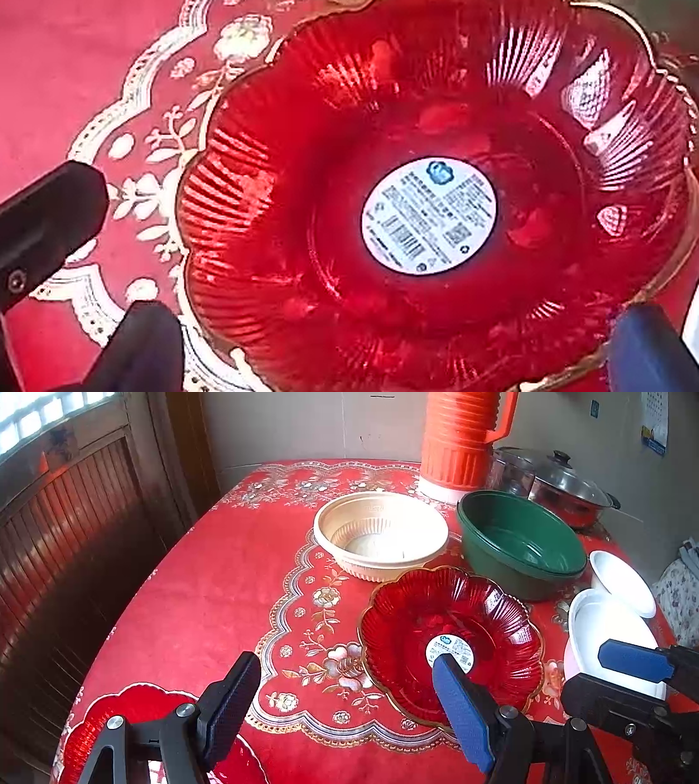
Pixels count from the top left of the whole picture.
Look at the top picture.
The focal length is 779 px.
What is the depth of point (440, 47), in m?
0.279
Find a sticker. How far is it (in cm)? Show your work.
Position in the image: (433, 215)
Edge pixels: (361, 217), (496, 217)
Size in the image = 496 − 361 = 135 px
True size ≈ 4.4 cm
Depth = focal length × true size / size in the image = 779 × 4.4 / 135 = 25.4 cm
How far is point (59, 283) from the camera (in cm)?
27.1
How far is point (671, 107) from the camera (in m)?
0.217
